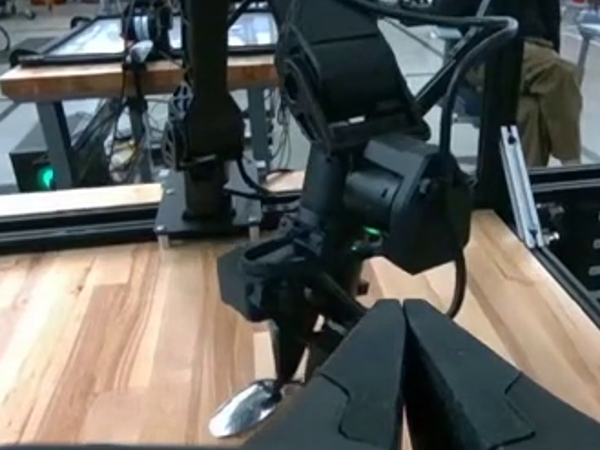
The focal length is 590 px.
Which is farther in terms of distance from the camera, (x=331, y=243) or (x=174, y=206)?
(x=174, y=206)

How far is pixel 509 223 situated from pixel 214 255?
14.56 inches

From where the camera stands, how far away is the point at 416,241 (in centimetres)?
35.0

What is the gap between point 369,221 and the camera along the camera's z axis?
0.365 meters

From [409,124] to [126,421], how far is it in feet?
1.028

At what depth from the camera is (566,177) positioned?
802 millimetres

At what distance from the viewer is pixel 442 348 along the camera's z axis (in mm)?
82

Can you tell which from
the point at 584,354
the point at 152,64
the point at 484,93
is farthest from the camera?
the point at 152,64

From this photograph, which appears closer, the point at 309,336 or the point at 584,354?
the point at 309,336

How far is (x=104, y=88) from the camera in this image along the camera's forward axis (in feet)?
5.487

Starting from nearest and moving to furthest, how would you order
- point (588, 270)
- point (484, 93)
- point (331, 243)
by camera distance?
point (331, 243), point (484, 93), point (588, 270)

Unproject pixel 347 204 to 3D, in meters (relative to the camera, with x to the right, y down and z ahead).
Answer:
(0.032, -0.013, 0.385)

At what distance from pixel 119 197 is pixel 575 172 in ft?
2.123

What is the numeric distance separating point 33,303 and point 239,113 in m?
0.295

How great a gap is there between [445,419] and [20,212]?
82.7 cm

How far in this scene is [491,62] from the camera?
688 millimetres

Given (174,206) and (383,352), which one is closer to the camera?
(383,352)

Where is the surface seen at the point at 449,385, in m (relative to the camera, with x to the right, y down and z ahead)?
(0.019, 0.020, 0.072)

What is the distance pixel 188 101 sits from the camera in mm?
644

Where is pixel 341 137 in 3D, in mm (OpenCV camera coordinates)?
(27, -55, 375)

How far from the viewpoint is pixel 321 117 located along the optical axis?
0.376 meters

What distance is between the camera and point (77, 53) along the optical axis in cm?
183.1

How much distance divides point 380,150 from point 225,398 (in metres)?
0.251
